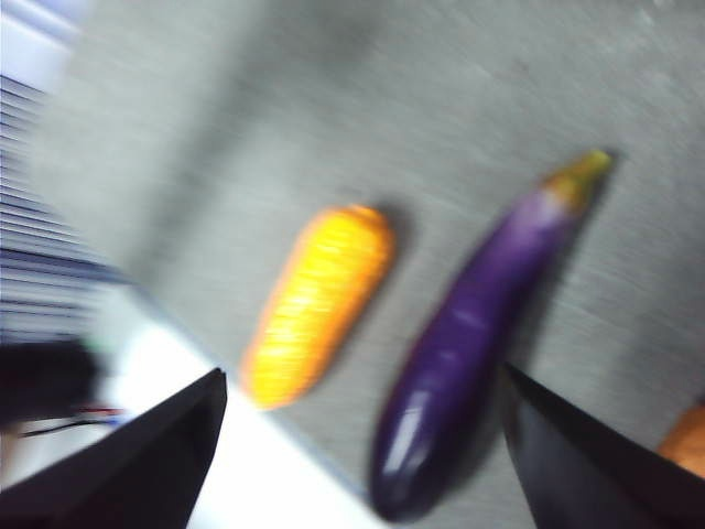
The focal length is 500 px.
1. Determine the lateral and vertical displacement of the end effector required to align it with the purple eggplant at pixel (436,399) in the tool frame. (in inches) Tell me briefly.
Roughly 1.3 in to the right and 2.7 in down.
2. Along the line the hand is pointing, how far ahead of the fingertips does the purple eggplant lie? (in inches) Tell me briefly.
Estimated 3.3 in.
